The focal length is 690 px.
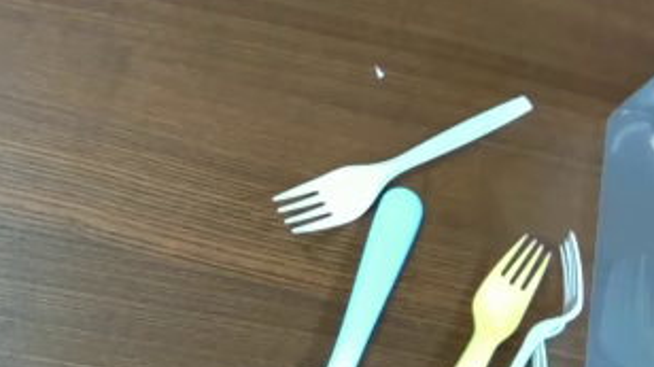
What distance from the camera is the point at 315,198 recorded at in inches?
13.30

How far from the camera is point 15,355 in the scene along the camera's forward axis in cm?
27.9

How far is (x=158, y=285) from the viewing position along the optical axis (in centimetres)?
30.5

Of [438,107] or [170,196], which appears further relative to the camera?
[438,107]

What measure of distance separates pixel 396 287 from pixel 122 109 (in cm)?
15.8

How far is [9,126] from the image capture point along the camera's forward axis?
1.040 ft

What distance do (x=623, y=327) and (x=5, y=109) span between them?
0.317 metres

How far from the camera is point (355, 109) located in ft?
1.196

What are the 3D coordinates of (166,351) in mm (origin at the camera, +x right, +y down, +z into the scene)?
(-71, 74, 295)

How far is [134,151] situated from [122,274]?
61 mm

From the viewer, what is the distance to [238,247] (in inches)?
12.63

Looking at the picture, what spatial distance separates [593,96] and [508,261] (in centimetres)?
12.0

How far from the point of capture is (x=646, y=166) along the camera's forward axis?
372mm

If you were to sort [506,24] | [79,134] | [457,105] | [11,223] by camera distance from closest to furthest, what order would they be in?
1. [11,223]
2. [79,134]
3. [457,105]
4. [506,24]

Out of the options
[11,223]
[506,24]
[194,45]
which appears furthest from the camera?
[506,24]

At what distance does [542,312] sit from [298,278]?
0.124 m

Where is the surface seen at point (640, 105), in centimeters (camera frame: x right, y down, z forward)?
(16.8, -4.1, 38.5)

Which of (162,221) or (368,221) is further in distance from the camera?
(368,221)

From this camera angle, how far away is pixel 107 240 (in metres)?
0.307

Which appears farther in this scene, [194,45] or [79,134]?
[194,45]

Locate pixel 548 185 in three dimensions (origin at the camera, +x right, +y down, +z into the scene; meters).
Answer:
(0.117, 0.002, 0.375)

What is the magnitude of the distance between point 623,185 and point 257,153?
198 mm

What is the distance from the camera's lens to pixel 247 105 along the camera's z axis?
0.350 meters
